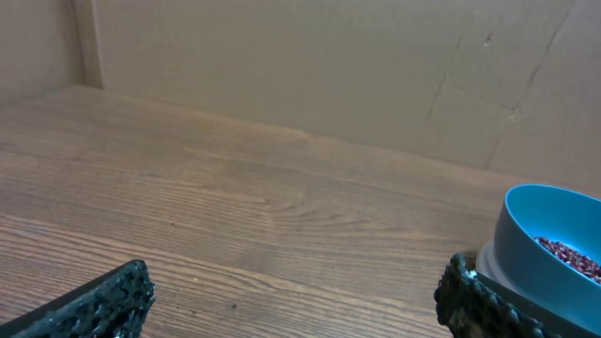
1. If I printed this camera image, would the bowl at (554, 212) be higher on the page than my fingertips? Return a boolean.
True.
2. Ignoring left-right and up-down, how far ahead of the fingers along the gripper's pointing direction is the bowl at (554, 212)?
Roughly 21.7 centimetres ahead of the tips.
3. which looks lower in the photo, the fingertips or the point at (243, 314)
The point at (243, 314) is lower in the photo.
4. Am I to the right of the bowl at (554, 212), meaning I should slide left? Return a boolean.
false
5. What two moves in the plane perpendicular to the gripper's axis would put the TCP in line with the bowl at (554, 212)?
You'd move 28.8 centimetres right and 12.3 centimetres down.
